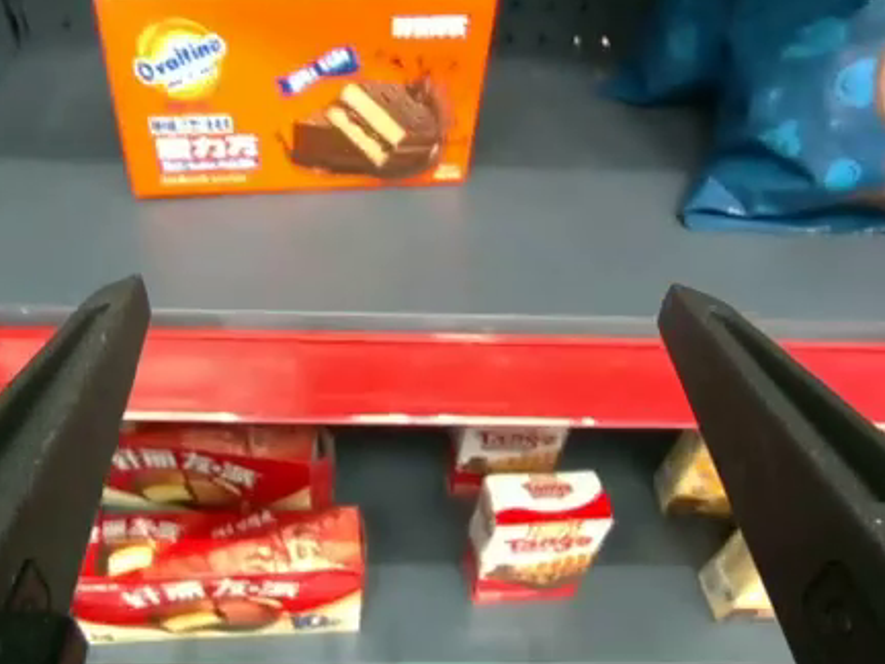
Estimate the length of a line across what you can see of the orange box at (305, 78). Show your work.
Physical span ~ 18.2 cm
Edge pixels: (109, 78), (482, 78)
Span in pixels = 482 - 109 = 373 px
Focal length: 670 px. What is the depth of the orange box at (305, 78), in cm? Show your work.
Depth = focal length * physical span / span in pixels = 670 * 18.2 / 373 = 32.7 cm
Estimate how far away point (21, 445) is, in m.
0.08
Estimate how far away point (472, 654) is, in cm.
59.9
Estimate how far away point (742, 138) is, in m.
0.34
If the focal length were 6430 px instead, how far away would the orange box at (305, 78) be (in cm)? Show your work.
Depth = focal length * physical span / span in pixels = 6430 * 18.2 / 373 = 313.7 cm
